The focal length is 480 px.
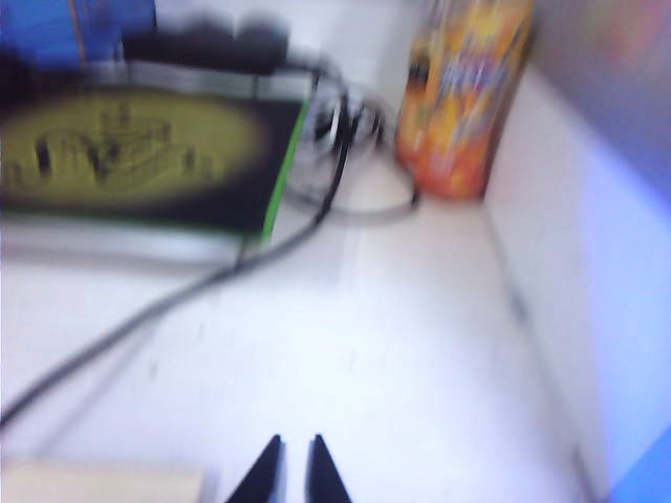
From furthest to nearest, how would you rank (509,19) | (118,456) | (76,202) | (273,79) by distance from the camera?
1. (273,79)
2. (509,19)
3. (76,202)
4. (118,456)

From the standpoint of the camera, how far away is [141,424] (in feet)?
0.801

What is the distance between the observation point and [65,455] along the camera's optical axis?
0.748 feet

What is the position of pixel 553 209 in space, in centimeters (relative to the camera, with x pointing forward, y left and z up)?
(30.9, -13.7, 2.6)

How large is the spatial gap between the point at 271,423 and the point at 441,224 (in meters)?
0.238

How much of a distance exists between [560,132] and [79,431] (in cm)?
32.7

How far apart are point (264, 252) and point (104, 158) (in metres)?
0.128

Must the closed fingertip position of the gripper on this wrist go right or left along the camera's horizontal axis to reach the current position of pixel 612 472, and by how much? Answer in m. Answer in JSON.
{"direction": "right", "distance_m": 0.136}

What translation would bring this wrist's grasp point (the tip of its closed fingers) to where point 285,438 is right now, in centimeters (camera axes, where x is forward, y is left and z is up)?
(15.0, 2.0, -6.0)

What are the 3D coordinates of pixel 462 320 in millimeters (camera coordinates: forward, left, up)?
(326, -83, -48)

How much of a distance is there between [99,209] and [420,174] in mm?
282

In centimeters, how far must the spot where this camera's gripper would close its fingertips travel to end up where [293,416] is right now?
16.9

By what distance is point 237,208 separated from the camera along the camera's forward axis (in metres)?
0.297

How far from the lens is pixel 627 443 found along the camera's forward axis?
0.215 metres

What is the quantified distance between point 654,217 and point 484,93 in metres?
0.208

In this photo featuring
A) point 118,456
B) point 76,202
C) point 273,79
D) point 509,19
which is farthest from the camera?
point 273,79

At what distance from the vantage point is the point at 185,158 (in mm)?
338

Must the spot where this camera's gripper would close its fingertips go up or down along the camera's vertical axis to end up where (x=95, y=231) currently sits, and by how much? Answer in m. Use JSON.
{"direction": "up", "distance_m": 0.048}

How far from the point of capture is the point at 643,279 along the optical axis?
0.215 metres

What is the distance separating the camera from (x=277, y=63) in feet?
1.661

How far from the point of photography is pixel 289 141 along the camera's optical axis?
1.227 ft

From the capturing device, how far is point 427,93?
0.438 meters

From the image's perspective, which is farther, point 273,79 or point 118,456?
point 273,79

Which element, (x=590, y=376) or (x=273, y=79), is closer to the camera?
(x=590, y=376)

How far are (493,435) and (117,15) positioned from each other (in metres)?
0.557

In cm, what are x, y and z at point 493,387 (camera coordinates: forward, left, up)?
(28.3, -9.0, -8.1)
